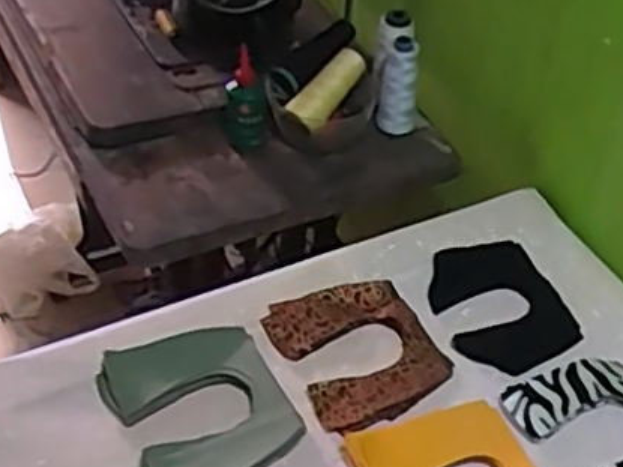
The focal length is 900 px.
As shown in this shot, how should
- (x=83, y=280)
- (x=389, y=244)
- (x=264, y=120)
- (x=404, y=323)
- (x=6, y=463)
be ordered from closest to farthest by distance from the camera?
1. (x=6, y=463)
2. (x=404, y=323)
3. (x=389, y=244)
4. (x=264, y=120)
5. (x=83, y=280)

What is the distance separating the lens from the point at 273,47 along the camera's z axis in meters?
1.143

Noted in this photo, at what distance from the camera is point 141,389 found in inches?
30.31

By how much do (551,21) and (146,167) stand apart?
0.464 m

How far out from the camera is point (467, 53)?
110.2cm

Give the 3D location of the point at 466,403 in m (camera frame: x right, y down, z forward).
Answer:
(0.132, 0.145, 0.753)

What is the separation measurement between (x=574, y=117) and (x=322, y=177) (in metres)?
0.282

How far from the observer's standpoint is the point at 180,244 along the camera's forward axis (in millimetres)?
934

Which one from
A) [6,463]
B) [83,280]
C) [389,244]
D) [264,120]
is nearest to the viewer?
[6,463]

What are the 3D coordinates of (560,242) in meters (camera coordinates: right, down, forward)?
(0.267, 0.009, 0.942)

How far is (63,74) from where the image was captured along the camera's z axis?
1.139 metres

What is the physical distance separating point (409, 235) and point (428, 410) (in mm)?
223

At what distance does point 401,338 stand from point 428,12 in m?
0.513

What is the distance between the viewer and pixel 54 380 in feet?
2.609

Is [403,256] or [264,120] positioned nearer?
[403,256]

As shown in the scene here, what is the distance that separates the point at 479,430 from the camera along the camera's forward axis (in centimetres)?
73.4

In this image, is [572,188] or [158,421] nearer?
[158,421]

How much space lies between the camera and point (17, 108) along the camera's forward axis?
2.199 meters

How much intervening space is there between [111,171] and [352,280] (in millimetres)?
311

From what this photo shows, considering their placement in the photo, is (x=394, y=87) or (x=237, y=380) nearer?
(x=237, y=380)

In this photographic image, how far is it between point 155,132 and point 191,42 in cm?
14.4

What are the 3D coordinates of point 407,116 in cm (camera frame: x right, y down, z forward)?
(11.4, -13.6, 106.0)

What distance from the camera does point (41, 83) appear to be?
1.161 metres
